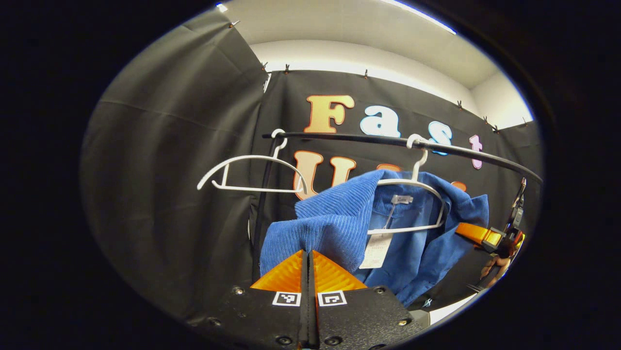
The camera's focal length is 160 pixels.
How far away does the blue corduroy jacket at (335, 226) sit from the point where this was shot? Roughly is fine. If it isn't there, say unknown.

6in.

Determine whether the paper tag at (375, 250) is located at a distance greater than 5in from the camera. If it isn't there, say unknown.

Yep.

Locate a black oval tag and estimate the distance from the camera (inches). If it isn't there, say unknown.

unknown

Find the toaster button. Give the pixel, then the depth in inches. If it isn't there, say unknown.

unknown

